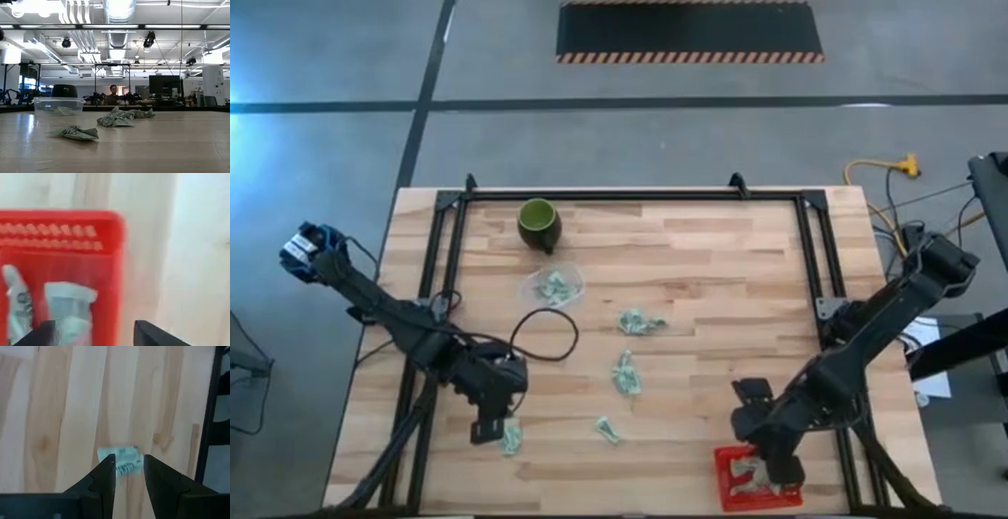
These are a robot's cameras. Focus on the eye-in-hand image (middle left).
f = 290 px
The distance from the surface at column 217, row 218 to the surface at column 69, row 299 is 10.7 centimetres.
The straight-line distance between the surface at column 25, row 221 and the surface at column 153, row 190 is 9.0 centimetres.
From the surface at column 174, row 193 to the surface at column 28, row 193 it is 10.4 centimetres.
The camera's distance to the surface at column 96, row 344 comes out to 19.3 centimetres.
The distance from the camera to the surface at column 25, row 221 is 15.6 centimetres.
The camera sees the surface at column 28, row 193 at a depth of 21.5 centimetres.
